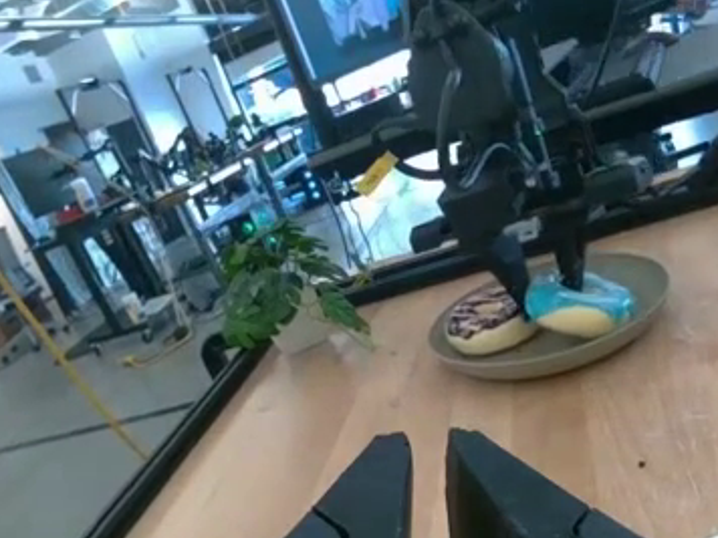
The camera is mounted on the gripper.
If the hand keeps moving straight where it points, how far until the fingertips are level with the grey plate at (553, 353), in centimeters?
36.1
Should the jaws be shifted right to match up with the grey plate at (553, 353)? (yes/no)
Yes.
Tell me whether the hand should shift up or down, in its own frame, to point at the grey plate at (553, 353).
down
